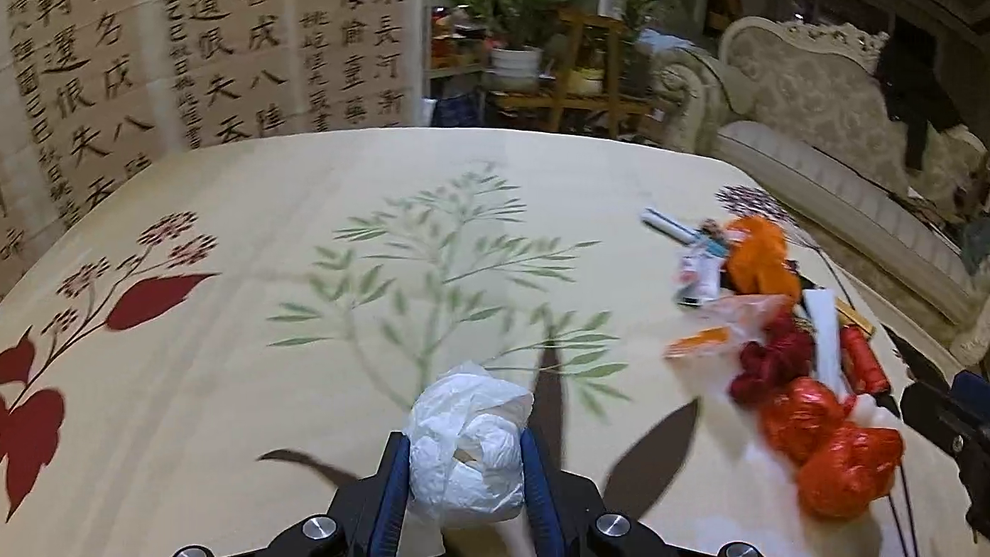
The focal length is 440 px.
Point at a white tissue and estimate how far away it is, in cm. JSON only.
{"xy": [468, 418], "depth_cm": 11.6}
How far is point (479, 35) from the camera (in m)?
1.210
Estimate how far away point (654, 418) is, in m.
0.182
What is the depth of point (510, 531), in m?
0.145
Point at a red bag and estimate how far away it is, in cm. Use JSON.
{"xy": [796, 422], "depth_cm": 15.3}
